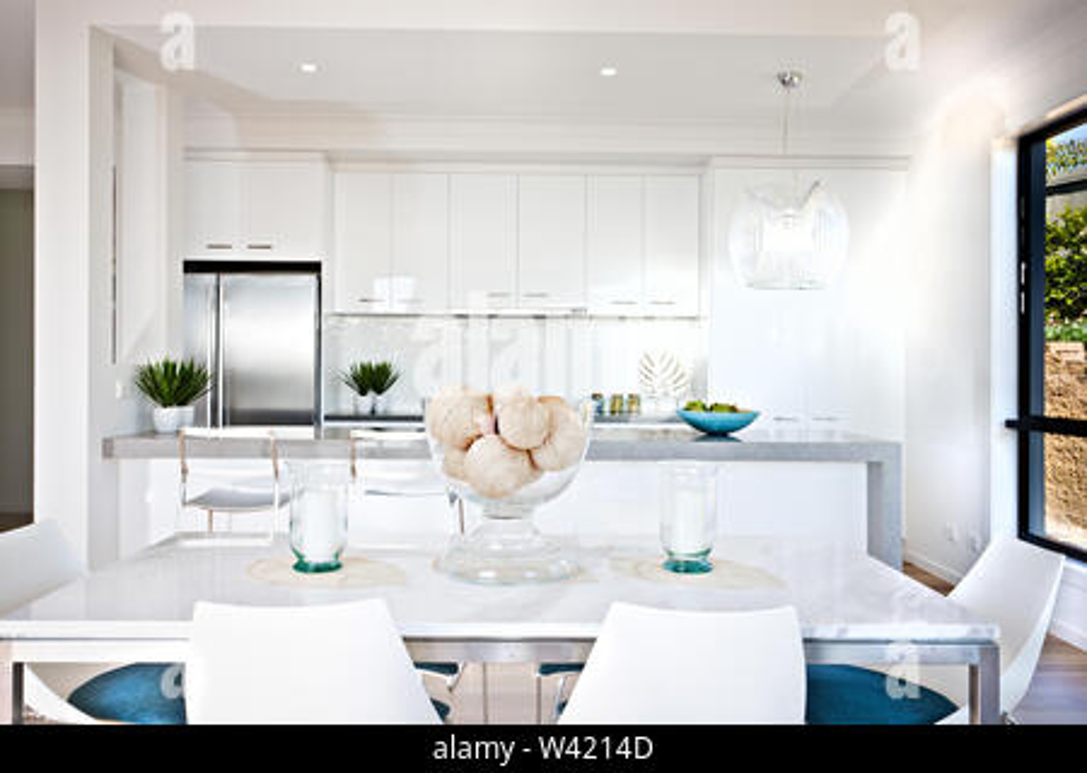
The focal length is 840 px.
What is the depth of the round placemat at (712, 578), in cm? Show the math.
Edge pixels: (615, 570), (775, 576)
True size ≈ 30.4 cm
Apparent size = √((775 - 615)² + (576 - 570)²) = 160 px
Distance = focal length · true size / apparent size = 840 · 30.4 / 160 = 159.6 cm
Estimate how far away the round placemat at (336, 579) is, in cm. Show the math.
Edge pixels: (249, 571), (405, 572)
True size ≈ 29.2 cm
Apparent size = √((405 - 249)² + (572 - 571)²) = 156 px
Distance = focal length · true size / apparent size = 840 · 29.2 / 156 = 157.2 cm
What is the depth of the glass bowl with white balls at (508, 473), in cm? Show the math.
Edge pixels: (507, 387), (507, 584)
True size ≈ 35.1 cm
Apparent size = 584 - 387 = 197 px
Distance = focal length · true size / apparent size = 840 · 35.1 / 197 = 149.7 cm
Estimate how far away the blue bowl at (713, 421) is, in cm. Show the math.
Edge pixels: (677, 415), (758, 416)
True size ≈ 30.9 cm
Apparent size = √((758 - 677)² + (416 - 415)²) = 81 px
Distance = focal length · true size / apparent size = 840 · 30.9 / 81 = 320.4 cm
